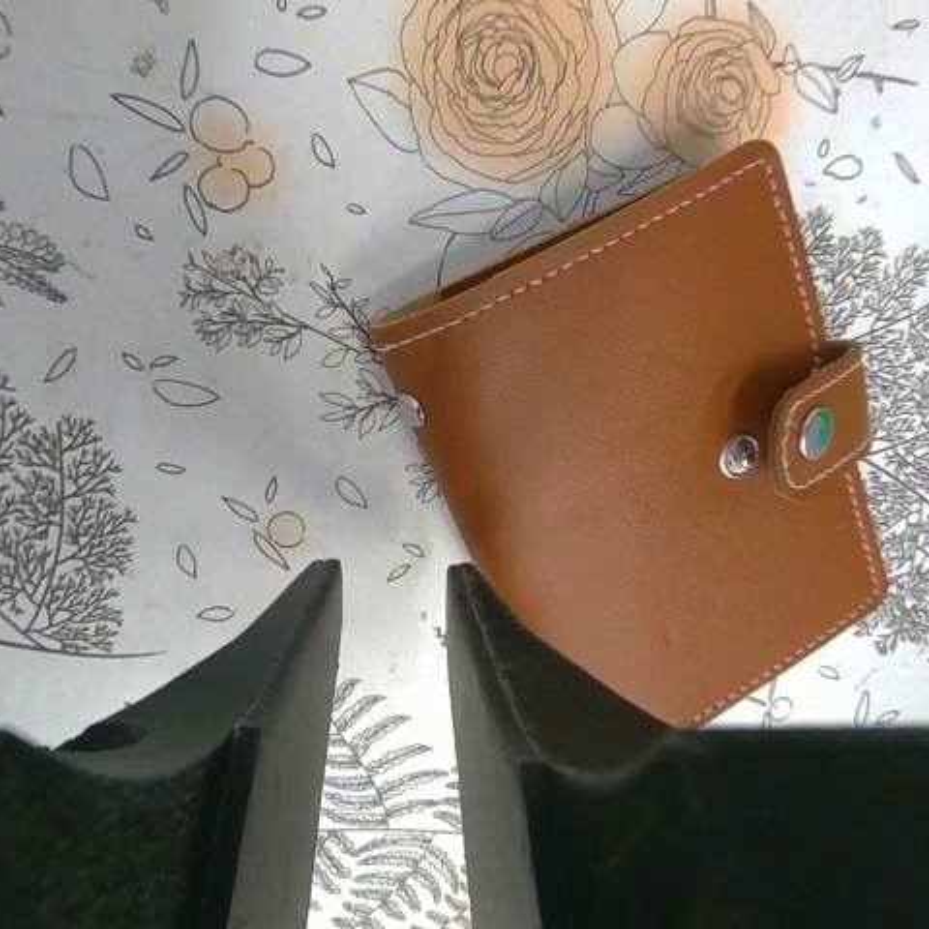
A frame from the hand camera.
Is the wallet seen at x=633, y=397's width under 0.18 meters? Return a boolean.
true

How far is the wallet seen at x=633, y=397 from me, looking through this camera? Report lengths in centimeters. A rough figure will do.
around 15 centimeters

